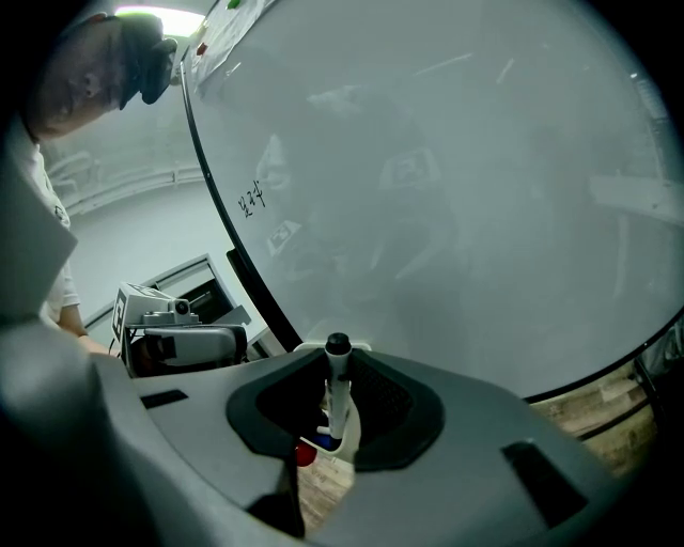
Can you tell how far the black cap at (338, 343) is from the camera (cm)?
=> Roughly 10.2 cm.
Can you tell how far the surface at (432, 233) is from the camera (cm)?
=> Roughly 9.2 cm.
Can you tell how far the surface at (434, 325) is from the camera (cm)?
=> Roughly 11.6 cm.
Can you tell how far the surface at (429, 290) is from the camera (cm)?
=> Roughly 10.7 cm.
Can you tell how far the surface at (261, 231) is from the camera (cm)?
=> Roughly 16.4 cm.
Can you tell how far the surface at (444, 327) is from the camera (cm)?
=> Roughly 11.3 cm.
